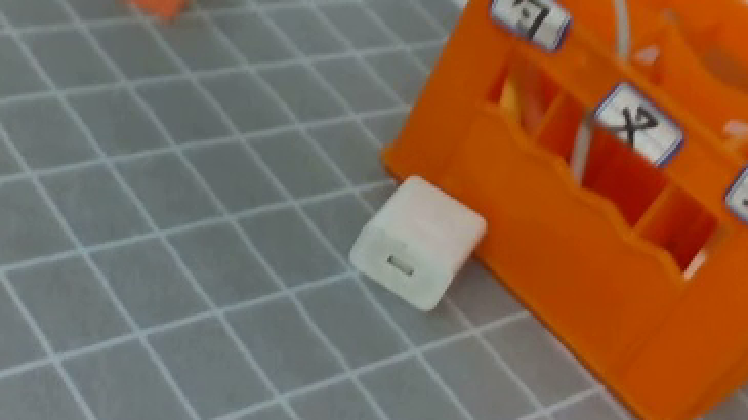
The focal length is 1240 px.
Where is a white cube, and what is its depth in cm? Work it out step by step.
Position in the image: (423, 234)
Opposite edges: (385, 288), (447, 196)
Apparent span = sqrt((447 - 385)^2 + (288 - 196)^2) = 111 px
Physical span ≈ 5.3 cm
Distance from the camera = focal length * physical span / apparent span = 1240 * 5.3 / 111 = 59.2 cm
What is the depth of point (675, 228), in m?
0.553
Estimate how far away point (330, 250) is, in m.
0.575
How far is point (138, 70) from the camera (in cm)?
61.8
